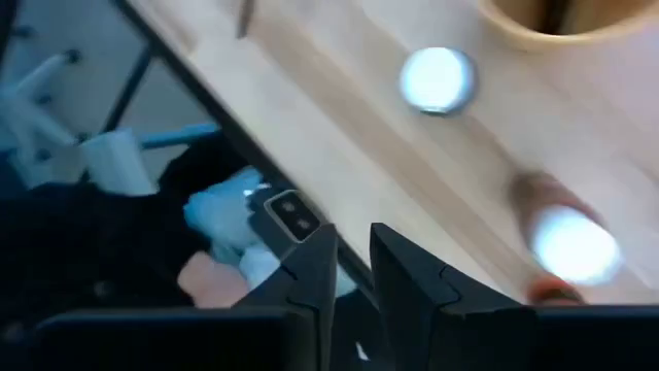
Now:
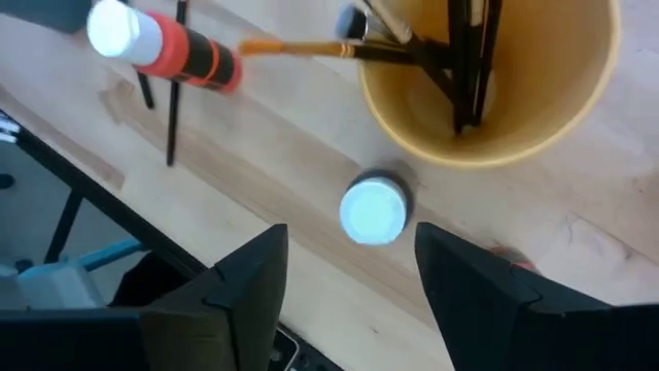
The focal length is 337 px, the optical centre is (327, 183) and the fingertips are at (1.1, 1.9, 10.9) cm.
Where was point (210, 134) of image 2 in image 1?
[285, 11]
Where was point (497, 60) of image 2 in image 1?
out of view
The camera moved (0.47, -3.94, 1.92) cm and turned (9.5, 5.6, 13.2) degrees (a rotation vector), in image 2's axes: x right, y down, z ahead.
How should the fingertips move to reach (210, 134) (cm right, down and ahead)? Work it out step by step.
Same point in image 1: (285, 11)
Lens distortion: small
Without the rotation = (285, 11) rotated by (-9.5, -5.6, -13.2) degrees = (224, 90)
Shift in y = 90 − 134 = -44 px
Pixels from centre = 90 − 183 = -93 px
Depth = (focal length × move down − pixels from centre × move ahead) / shift = (337 × (-3.94) − (-93) × 1.92) / (-44) = (-1327.78 − (-178.56)) / (-44) = -1149.22 / (-44) = 26.1 cm
Right of the camera = (x − centre x) × depth / focal length = (210 − 327) × 26.1 / 337 = -9.1 cm
Down from the camera = (y − centre y) × depth / focal length = (134 − 183) × 26.1 / 337 = -3.8 cm
Offset = (right, down, depth) − fingertips = (-9.1, -3.8, 26.1) − (1.1, 1.9, 10.9) = (-10.2, -5.7, 15.2) cm
If I closed now, would that point be between the fingertips? no
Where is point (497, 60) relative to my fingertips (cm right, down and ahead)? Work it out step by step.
Same point in image 1: out of view, so can't triangulate
Estimated depth ≈ 18.3 cm
Right of the camera ≈ 9.4 cm
Down from the camera ≈ -6.7 cm
Offset = (right, down, depth) − fingertips = (9.4, -6.7, 18.3) − (1.1, 1.9, 10.9) = (8.3, -8.6, 7.4) cm
If I closed now, would that point be between the fingertips? no
